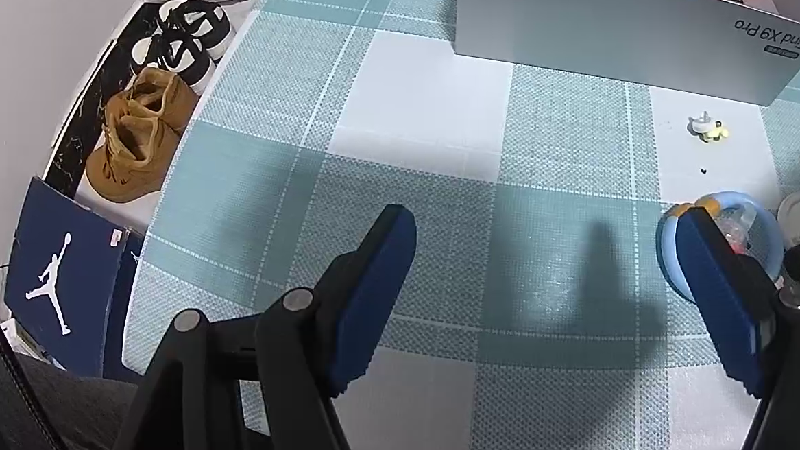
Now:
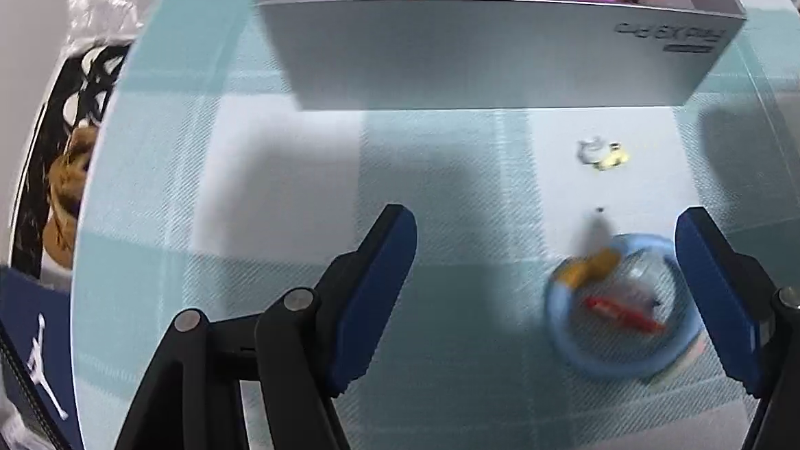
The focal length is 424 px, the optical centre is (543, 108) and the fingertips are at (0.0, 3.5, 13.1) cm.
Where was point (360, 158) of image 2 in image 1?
[509, 100]
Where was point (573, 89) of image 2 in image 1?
[686, 76]
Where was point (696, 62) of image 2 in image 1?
[784, 66]
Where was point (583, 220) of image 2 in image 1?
[690, 177]
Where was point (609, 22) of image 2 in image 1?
[729, 18]
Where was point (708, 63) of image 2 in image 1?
[790, 73]
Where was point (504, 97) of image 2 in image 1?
[633, 72]
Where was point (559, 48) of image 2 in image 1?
[688, 34]
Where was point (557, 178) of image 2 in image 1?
[671, 141]
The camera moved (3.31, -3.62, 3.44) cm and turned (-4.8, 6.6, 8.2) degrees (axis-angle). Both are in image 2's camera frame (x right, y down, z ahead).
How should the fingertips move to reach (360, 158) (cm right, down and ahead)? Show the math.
In image 1: (509, 100)
Lens distortion: too large to triangulate
Depth by eye ≈ 15.7 cm
Right of the camera ≈ -7.3 cm
Down from the camera ≈ 2.0 cm
From the fingertips = (right, down, depth) - fingertips = (-7.3, 2.0, 15.7) - (0.0, 3.5, 13.1) = (-7.3, -1.5, 2.6) cm
Is that point where the fingertips would close? no
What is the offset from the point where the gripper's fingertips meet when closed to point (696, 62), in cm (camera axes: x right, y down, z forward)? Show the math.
In image 1: (784, 66)
Lens distortion: too large to triangulate
Depth by eye ≈ 17.2 cm
Right of the camera ≈ 6.5 cm
Down from the camera ≈ -2.0 cm
From the fingertips = (right, down, depth) - fingertips = (6.5, -2.0, 17.2) - (0.0, 3.5, 13.1) = (6.5, -5.5, 4.1) cm
Is that point where the fingertips would close? no
